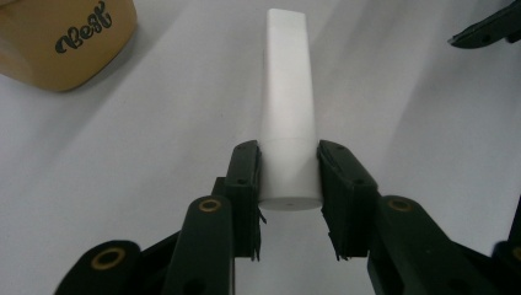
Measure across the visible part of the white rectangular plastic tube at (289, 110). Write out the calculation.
Physical span ~ 1.7 cm
Edges: (264, 110), (313, 110)
Apparent span = 313 - 264 = 49 px
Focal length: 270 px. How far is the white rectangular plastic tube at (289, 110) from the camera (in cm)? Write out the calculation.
Distance = focal length * physical span / apparent span = 270 * 1.7 / 49 = 9.4 cm
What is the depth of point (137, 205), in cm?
14.7
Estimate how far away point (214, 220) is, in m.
0.06
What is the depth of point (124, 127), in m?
0.16
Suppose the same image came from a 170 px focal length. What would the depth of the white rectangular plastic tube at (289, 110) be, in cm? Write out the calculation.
Distance = focal length * physical span / apparent span = 170 * 1.7 / 49 = 5.9 cm
